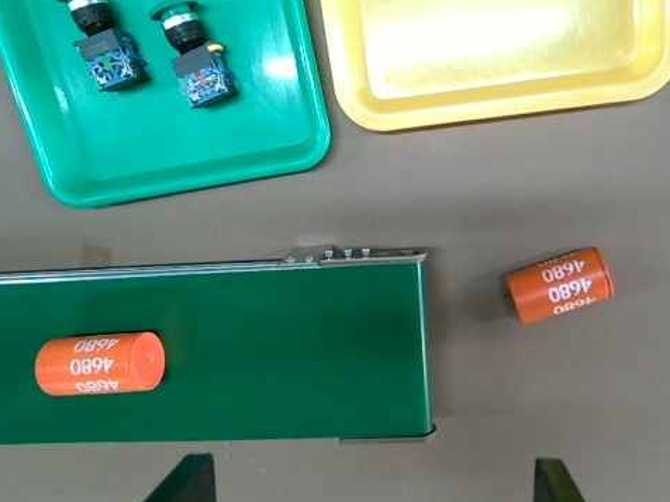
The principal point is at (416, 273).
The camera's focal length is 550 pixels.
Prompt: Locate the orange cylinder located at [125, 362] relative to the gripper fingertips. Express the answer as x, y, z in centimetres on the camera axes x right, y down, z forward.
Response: (-21.0, 0.7, 24.8)

